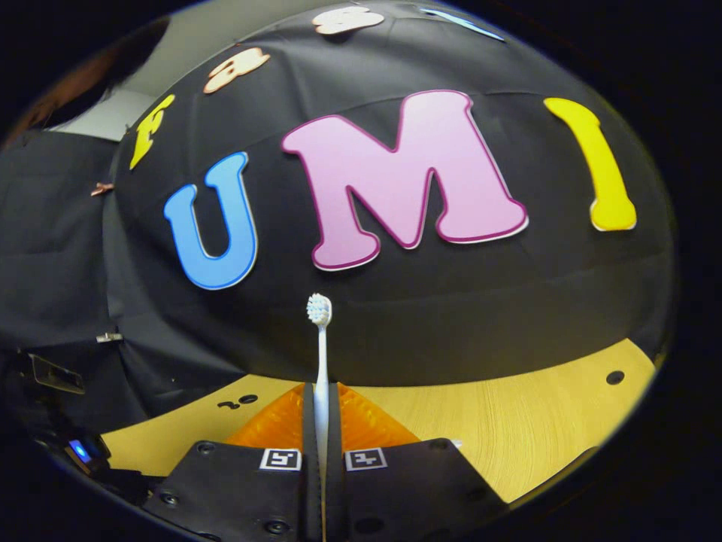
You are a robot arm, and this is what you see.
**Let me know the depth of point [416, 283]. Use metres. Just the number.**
0.383

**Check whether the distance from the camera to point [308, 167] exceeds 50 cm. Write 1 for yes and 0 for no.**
0

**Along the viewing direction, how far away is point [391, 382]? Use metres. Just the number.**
0.474

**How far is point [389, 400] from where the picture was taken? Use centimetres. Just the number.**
43.0

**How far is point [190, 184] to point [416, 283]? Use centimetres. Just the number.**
58.0

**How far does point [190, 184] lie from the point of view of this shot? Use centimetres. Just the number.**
46.0

